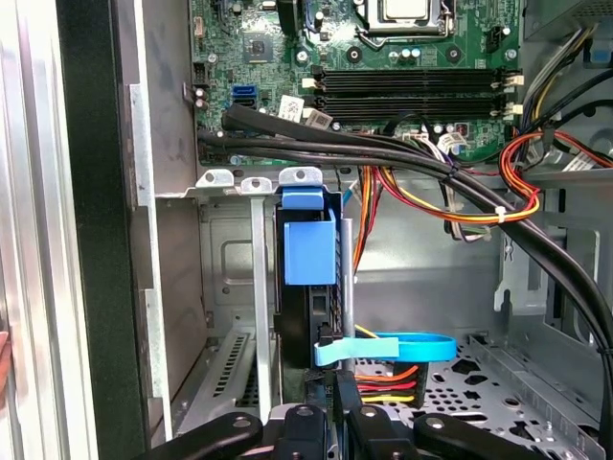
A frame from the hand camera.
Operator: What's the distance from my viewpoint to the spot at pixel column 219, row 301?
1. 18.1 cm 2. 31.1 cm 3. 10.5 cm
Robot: 2
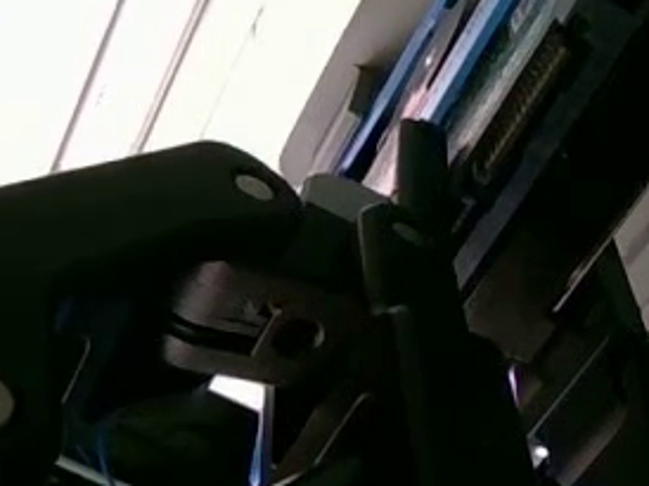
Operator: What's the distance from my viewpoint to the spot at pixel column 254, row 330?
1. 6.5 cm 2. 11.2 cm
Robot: 2
